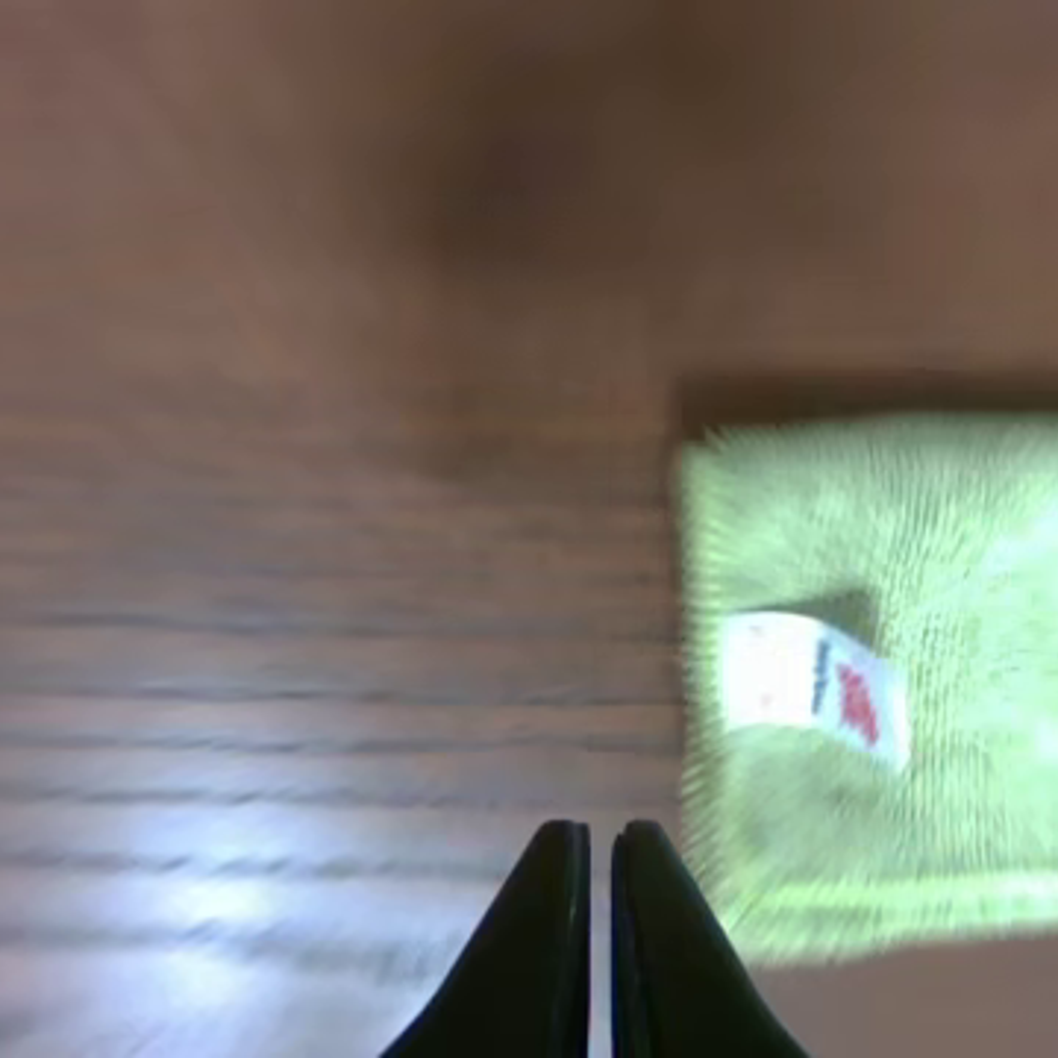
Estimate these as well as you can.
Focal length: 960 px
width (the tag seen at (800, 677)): 2.0 centimeters
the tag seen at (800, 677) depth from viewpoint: 19.1 centimeters
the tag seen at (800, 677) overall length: 4.0 centimeters
